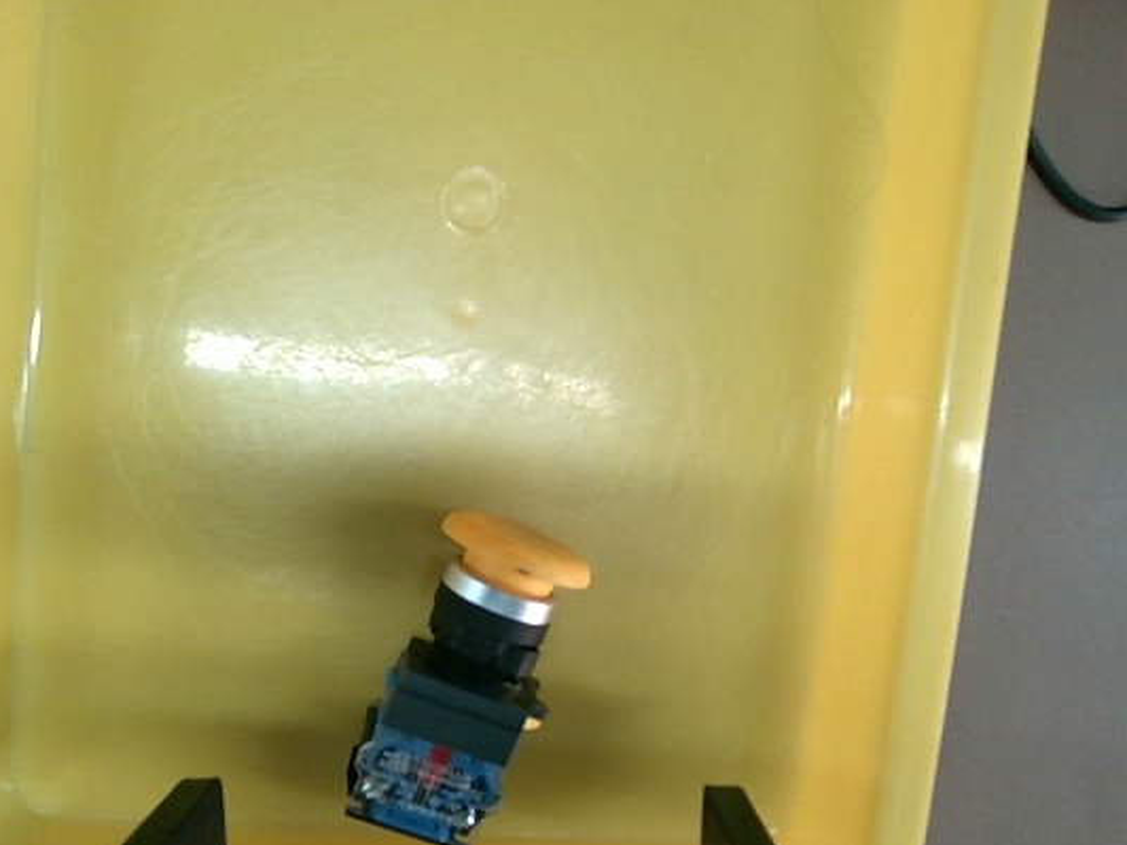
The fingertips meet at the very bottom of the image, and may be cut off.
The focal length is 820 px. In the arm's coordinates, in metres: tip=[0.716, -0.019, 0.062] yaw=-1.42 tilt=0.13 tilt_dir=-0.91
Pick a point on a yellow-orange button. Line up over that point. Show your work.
Yellow-orange button: pixel (464, 674)
Going straight down, the gripper lands at: (461, 748)
Offset right in the picture ≈ 0.001 m
Offset up in the picture ≈ 0.018 m
Picture right, in the arm's axes = (cos(yaw), sin(yaw)) = (cos(-1.42), sin(-1.42)) = (0.150, -0.989)
Picture up, in the arm's axes = (-sin(yaw), cos(yaw)) = (0.989, 0.150)
Move = offset right · picture right + offset up · picture up = 0.001 · (0.150, -0.989) + 0.018 · (0.989, 0.150) = (0.018, 0.002) m
Goal = tip + move = (0.716, -0.019) + (0.018, 0.002) = (0.734, -0.017) m
Length of the move = √(0.018² + 0.002²) = 0.018 m
Lined up before moving (within 0.02 m)? 0.018 < 0.02, so yes
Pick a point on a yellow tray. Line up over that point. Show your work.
Yellow tray: pixel (267, 250)
Going straight down, the gripper lands at: (461, 748)
Offset right in the picture ≈ -0.047 m
Offset up in the picture ≈ 0.124 m
Picture right, in the arm's axes = (cos(yaw), sin(yaw)) = (cos(-1.42), sin(-1.42)) = (0.150, -0.989)
Picture up, in the arm's axes = (-sin(yaw), cos(yaw)) = (0.989, 0.150)
Move = offset right · picture right + offset up · picture up = -0.047 · (0.150, -0.989) + 0.124 · (0.989, 0.150) = (0.116, 0.065) m
Goal = tip + move = (0.716, -0.019) + (0.116, 0.065) = (0.832, 0.046) m
Length of the move = √(0.116² + 0.065²) = 0.133 m
Lined up before moving (within 0.02 m)? 0.133 ≥ 0.02, so no
